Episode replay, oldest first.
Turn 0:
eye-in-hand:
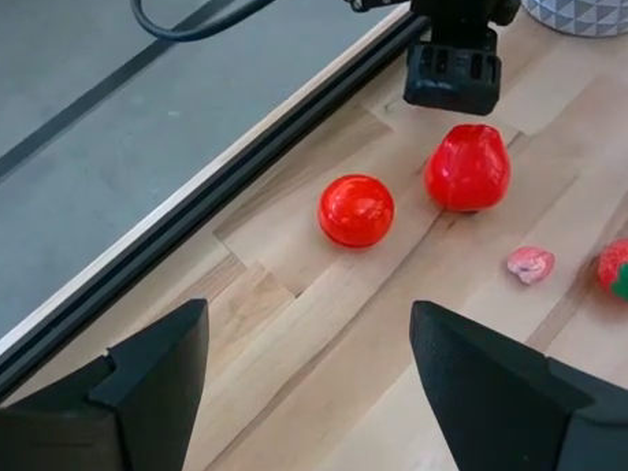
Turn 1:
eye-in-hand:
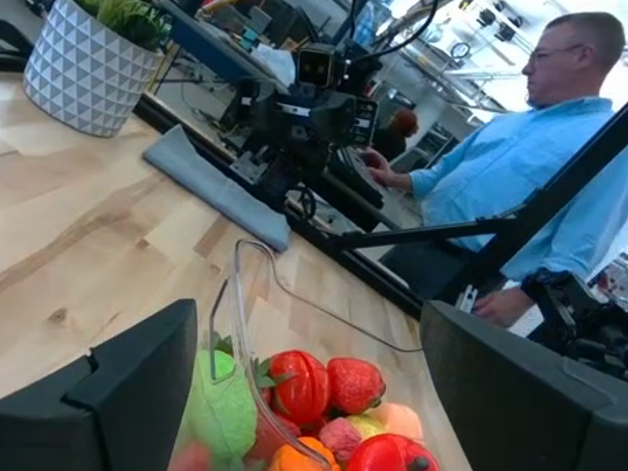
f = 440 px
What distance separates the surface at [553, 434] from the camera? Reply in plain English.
From the lens, the surface at [553, 434] is about 6.7 cm away.
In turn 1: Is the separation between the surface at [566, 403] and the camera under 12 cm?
yes
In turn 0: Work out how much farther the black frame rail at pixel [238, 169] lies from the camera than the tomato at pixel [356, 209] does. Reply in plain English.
Behind the tomato at pixel [356, 209], at a greater camera distance, sits the black frame rail at pixel [238, 169], by 4.9 cm.
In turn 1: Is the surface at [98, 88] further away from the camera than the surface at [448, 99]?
no
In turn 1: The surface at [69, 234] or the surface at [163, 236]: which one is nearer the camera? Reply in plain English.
Of the surface at [69, 234] and the surface at [163, 236], the lower depth value goes to the surface at [69, 234].
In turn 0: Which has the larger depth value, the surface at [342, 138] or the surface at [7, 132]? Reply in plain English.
Between the surface at [342, 138] and the surface at [7, 132], the more distant from the lens is the surface at [7, 132].
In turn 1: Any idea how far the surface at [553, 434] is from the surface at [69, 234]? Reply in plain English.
As the crow flies, the surface at [553, 434] to the surface at [69, 234] is 30.4 cm.
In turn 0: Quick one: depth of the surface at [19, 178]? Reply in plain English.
The z-distance from the camera to the surface at [19, 178] is 138.0 cm.
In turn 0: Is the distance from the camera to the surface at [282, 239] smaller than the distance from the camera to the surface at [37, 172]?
yes
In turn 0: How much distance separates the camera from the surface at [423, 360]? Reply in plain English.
Looking through the camera, the surface at [423, 360] is about 10.1 cm away.
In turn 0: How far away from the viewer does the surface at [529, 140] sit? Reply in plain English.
The depth of the surface at [529, 140] is 38.1 cm.
